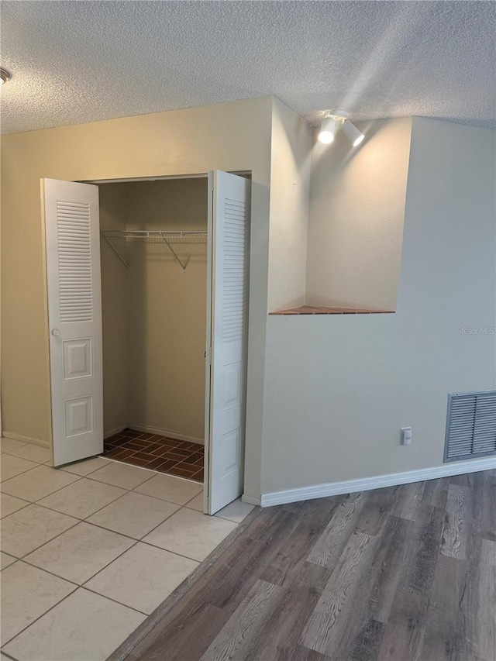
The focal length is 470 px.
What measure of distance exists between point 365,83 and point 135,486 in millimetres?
2741

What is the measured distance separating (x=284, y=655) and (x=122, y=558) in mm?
946

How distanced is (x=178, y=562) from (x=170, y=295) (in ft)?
7.09

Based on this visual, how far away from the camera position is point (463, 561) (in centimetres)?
239

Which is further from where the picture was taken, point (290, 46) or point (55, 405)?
point (55, 405)

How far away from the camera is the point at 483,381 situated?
3330mm

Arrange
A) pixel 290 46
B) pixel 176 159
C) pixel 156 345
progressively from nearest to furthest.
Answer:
pixel 290 46 < pixel 176 159 < pixel 156 345

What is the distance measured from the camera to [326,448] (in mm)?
2998

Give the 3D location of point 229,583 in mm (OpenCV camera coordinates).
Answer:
(-85, 1179, 2182)

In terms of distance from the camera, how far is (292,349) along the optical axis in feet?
9.31

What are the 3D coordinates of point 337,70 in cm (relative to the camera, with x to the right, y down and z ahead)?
(42, -122, 221)

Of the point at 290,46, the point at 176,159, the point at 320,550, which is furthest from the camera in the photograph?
the point at 176,159

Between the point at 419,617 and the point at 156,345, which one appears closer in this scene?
the point at 419,617

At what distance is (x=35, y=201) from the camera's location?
353cm

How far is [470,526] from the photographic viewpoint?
270 centimetres

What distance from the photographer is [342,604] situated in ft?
6.79

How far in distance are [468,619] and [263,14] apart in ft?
8.42

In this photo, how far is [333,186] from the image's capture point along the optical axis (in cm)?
313

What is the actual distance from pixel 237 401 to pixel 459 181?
2039 millimetres

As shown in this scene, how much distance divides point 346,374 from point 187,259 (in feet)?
5.26

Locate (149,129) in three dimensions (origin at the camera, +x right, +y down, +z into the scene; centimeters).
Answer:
(-62, -127, 296)

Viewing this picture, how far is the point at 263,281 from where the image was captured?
273cm

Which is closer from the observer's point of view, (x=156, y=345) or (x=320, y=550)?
(x=320, y=550)
